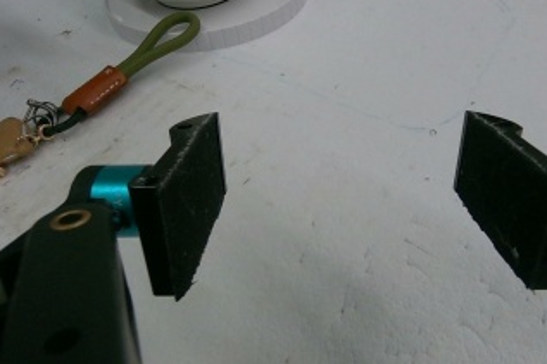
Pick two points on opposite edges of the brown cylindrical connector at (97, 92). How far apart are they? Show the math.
Actual size ~ 3.8 cm
Edge pixels: (70, 113), (122, 73)
Size in pixels = sqrt((122 - 70)**2 + (113 - 73)**2) = 66 px
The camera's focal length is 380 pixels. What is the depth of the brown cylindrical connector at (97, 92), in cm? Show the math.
Distance from the camera = focal length * actual size / size in pixels = 380 * 3.8 / 66 = 21.9 cm
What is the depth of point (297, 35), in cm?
27.9
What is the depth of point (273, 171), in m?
0.196
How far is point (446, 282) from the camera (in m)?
0.155
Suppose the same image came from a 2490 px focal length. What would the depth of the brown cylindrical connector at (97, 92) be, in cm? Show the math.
Distance from the camera = focal length * actual size / size in pixels = 2490 * 3.8 / 66 = 143.4 cm
